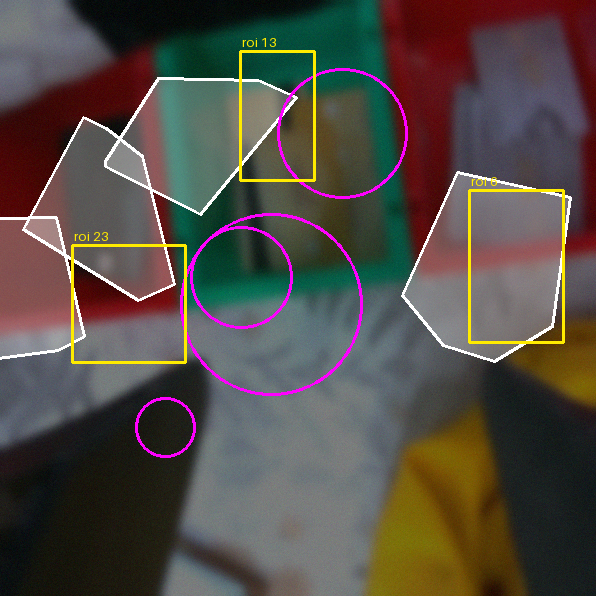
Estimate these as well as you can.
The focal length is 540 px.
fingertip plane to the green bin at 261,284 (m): 0.099
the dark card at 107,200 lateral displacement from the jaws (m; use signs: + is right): -0.159
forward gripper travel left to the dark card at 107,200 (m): 0.201
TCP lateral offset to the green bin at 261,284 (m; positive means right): -0.042
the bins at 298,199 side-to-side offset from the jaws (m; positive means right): -0.029
